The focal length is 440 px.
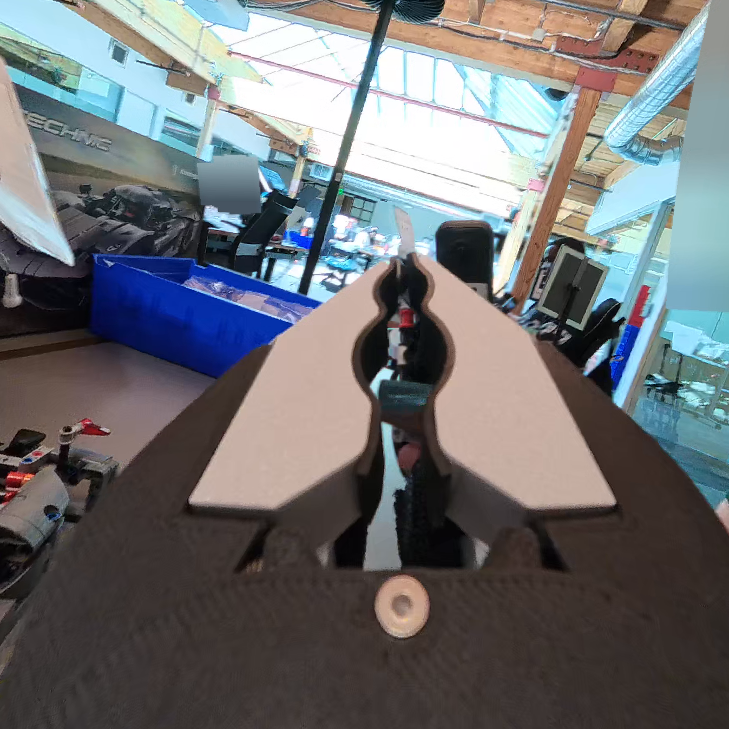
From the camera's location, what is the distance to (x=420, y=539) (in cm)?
22.4

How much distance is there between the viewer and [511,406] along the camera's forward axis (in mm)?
79

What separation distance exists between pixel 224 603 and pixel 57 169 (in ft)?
1.949

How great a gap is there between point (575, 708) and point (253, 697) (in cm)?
3.1

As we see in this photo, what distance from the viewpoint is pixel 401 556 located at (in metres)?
0.226

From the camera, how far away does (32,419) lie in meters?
0.398

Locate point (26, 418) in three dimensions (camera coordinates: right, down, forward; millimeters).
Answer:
(-271, 38, 395)

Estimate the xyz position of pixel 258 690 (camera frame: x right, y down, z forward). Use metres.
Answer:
(-0.010, 0.031, 0.049)

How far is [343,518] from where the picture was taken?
0.076 metres

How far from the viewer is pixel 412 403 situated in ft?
0.543

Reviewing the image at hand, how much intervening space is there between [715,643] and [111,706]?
6.4 cm

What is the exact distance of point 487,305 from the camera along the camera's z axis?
10.3 centimetres

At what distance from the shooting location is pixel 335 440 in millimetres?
76

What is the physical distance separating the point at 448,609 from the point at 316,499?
0.084 feet

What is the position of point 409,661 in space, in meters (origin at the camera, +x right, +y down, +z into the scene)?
(0.005, 0.030, 0.050)

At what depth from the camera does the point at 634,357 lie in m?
4.039

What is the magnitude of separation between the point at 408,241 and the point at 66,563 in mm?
227
